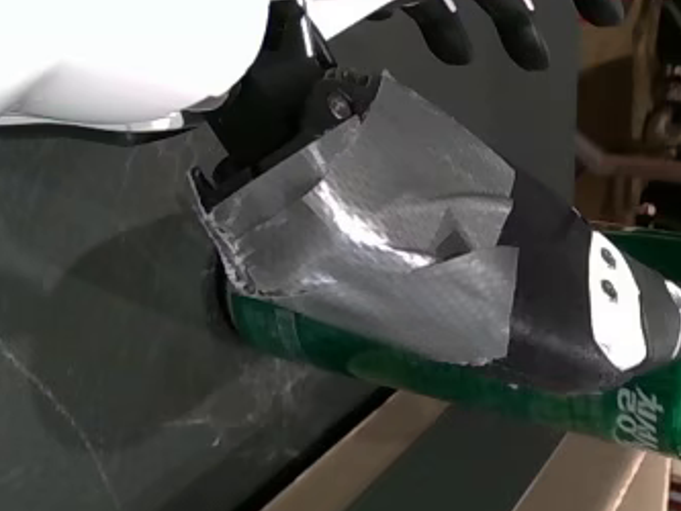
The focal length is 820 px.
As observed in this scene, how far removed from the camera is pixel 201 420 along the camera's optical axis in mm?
224

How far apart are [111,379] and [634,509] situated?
0.241 metres

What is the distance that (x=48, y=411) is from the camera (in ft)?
0.608

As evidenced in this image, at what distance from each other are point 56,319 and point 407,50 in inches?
6.55

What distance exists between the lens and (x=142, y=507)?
0.211 m

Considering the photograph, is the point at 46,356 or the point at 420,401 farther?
the point at 420,401

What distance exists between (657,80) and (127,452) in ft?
10.289

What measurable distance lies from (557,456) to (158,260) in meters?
0.145

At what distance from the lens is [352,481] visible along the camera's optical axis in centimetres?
25.1

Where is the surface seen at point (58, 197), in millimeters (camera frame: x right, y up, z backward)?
(-59, 13, -179)

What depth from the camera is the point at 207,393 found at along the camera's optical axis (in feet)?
0.739

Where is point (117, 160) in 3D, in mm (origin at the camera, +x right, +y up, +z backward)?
(-50, 22, -190)

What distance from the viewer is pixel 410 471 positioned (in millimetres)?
256

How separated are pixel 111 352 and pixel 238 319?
0.039 m

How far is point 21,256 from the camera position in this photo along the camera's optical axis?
0.573 ft

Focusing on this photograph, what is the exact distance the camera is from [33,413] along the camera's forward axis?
18.3 centimetres

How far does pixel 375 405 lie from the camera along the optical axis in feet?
0.981

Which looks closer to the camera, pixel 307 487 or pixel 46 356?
pixel 46 356

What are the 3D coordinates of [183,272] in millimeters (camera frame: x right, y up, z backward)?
(-39, -4, -212)
